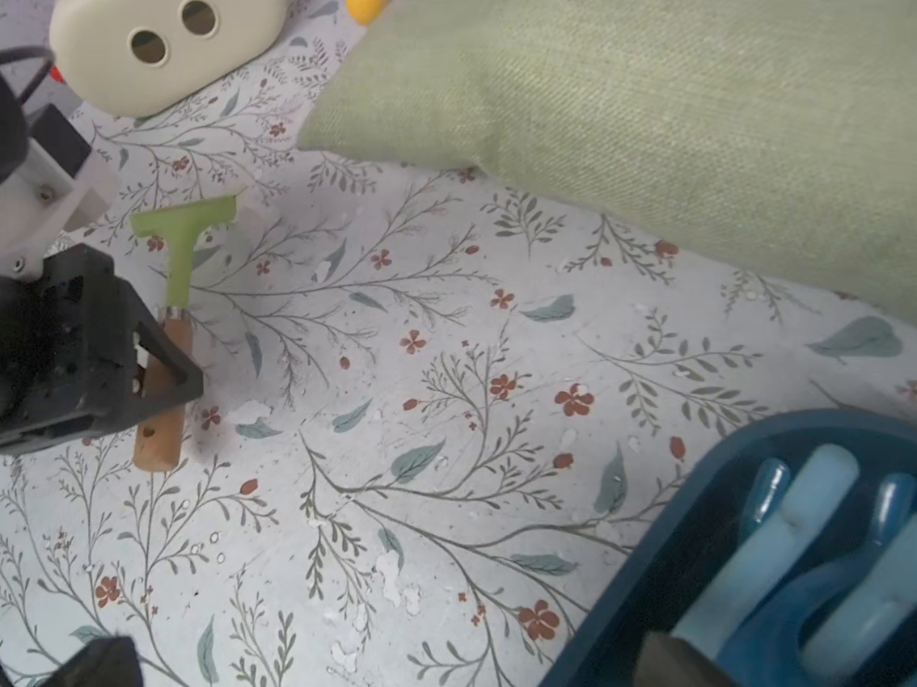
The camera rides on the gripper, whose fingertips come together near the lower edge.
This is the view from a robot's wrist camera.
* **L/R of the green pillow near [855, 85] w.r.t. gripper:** Right.
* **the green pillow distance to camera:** 17.0 centimeters.
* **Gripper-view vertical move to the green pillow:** Up.
